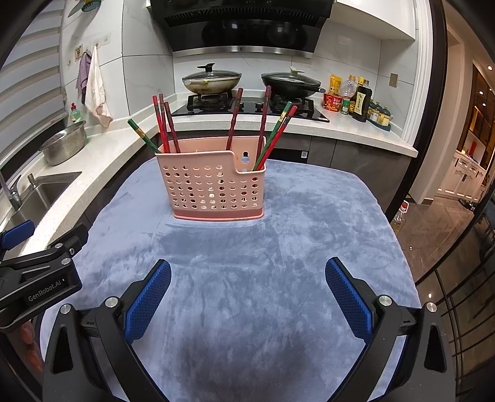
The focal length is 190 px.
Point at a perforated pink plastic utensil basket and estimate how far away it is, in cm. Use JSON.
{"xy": [207, 183], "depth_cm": 31.7}
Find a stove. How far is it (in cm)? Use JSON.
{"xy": [220, 104], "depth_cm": 90.2}
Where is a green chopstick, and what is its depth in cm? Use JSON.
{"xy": [131, 123], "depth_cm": 23.2}
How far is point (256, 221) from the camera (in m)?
0.367
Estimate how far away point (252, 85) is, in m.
1.096
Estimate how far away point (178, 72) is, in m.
1.015
